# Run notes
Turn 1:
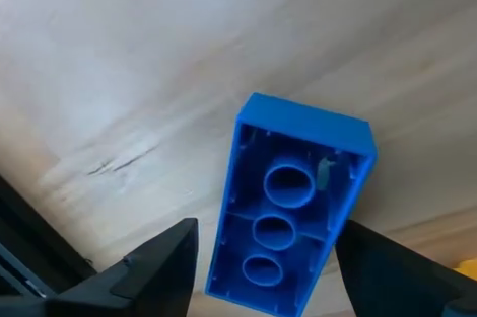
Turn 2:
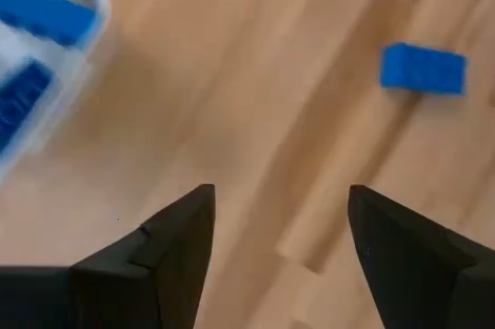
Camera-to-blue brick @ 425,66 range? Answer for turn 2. Maybe 26.2 centimetres.
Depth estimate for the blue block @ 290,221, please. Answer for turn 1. That's 8.9 centimetres.
